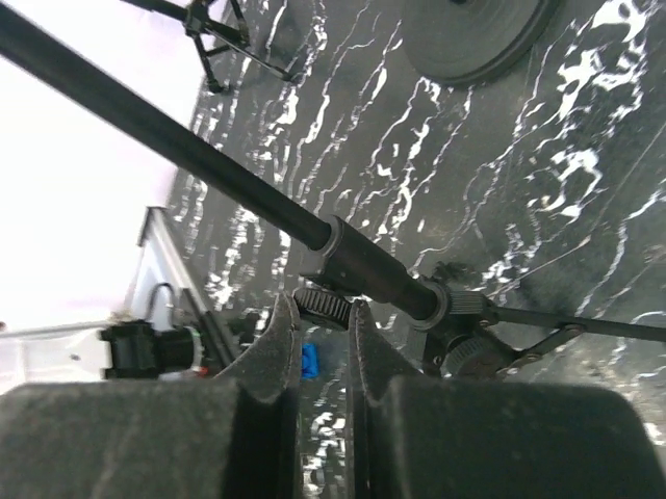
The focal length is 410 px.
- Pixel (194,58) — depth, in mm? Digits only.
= 637
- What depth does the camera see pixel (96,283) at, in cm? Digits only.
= 81.5
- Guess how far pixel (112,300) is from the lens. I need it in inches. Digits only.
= 34.2
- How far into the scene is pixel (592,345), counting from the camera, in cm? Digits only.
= 23.4
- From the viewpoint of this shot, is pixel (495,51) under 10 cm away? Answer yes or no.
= no
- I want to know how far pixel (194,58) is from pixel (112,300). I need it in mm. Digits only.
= 533
